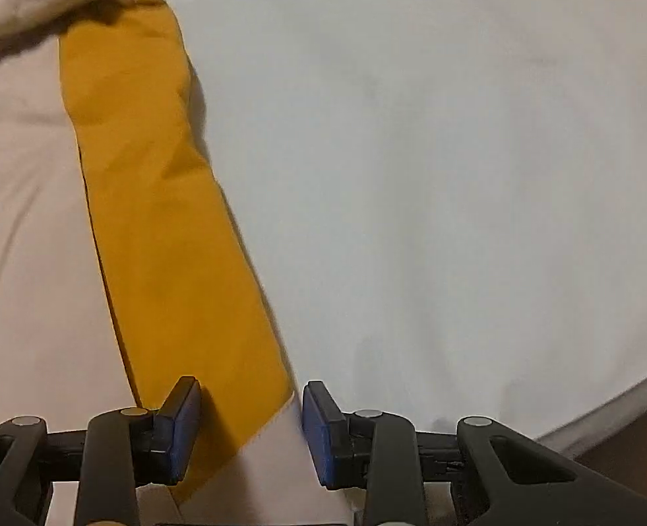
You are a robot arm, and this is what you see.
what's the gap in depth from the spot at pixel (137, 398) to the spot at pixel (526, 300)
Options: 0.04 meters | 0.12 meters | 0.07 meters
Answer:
0.04 meters
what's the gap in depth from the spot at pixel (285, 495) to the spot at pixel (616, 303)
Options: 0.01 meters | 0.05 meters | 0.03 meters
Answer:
0.05 meters
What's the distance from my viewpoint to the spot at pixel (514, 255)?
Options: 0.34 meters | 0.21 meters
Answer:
0.21 meters
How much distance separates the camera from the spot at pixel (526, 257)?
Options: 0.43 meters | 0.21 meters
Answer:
0.21 meters
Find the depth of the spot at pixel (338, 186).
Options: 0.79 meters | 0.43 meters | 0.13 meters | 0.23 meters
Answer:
0.23 meters
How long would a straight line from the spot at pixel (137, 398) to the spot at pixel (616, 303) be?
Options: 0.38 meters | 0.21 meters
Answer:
0.21 meters
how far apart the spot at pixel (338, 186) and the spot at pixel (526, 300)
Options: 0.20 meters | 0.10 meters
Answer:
0.10 meters
